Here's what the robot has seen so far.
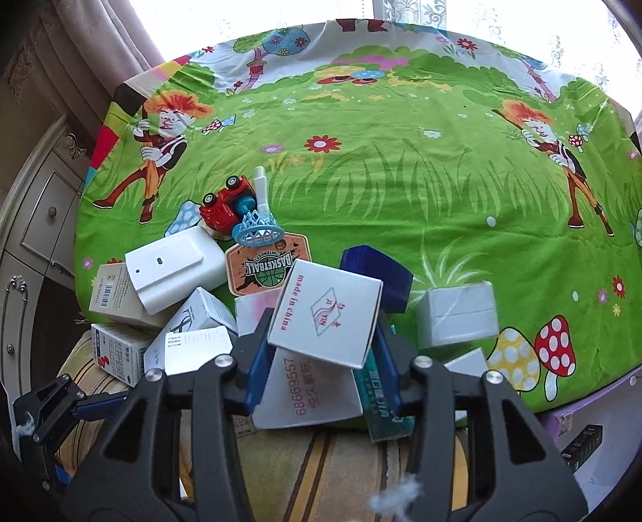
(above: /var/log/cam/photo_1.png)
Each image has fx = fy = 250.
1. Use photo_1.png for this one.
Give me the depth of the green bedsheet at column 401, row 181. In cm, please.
~21.7 cm
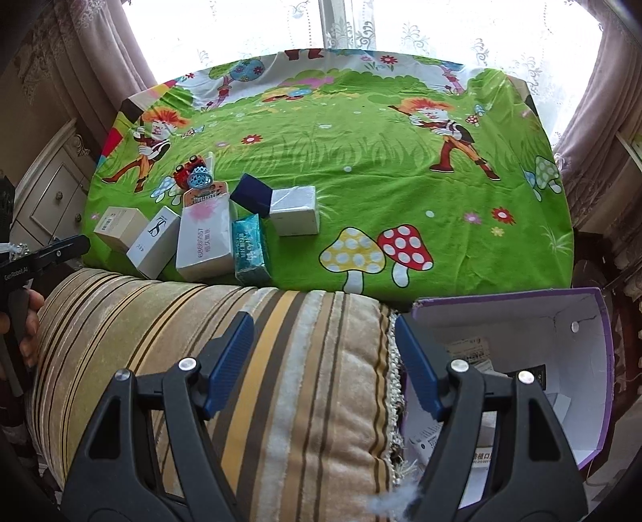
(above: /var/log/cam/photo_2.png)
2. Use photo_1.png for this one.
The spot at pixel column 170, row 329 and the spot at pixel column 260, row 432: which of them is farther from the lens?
the spot at pixel column 170, row 329
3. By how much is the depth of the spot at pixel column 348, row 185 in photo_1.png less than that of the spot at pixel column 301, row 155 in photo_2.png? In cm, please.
11.7 cm
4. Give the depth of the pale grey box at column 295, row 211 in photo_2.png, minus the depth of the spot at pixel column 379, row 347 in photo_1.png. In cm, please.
14.1 cm
